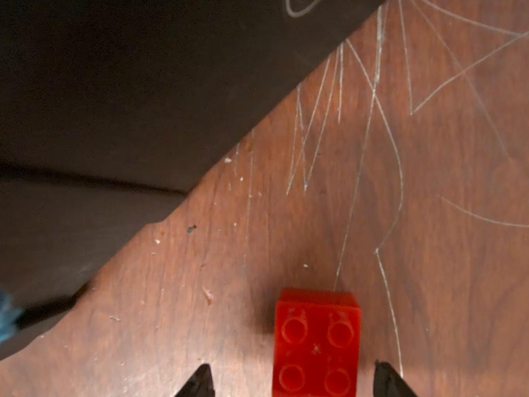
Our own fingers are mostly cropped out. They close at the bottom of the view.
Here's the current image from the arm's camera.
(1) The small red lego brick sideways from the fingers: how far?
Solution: Right by 6 millimetres.
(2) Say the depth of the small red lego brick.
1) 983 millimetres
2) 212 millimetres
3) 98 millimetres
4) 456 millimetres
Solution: 3
